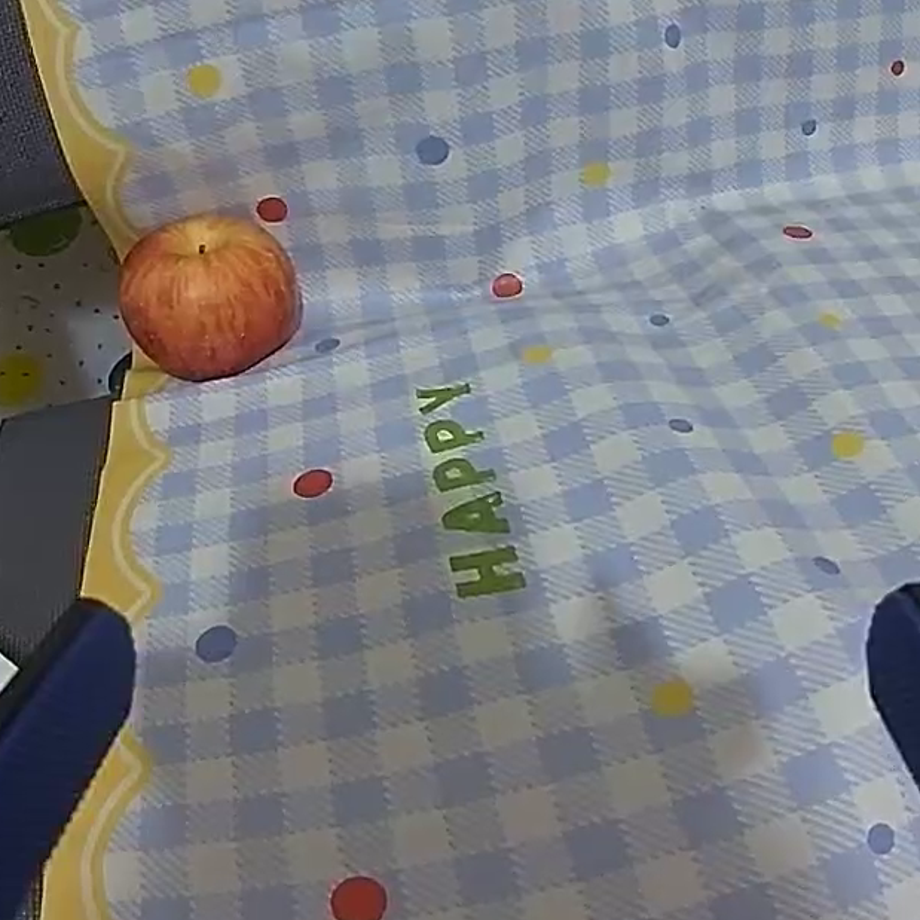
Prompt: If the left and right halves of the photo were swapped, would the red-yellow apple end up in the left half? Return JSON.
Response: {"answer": "no"}

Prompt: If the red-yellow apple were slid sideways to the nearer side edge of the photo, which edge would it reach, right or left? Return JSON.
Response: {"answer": "left"}

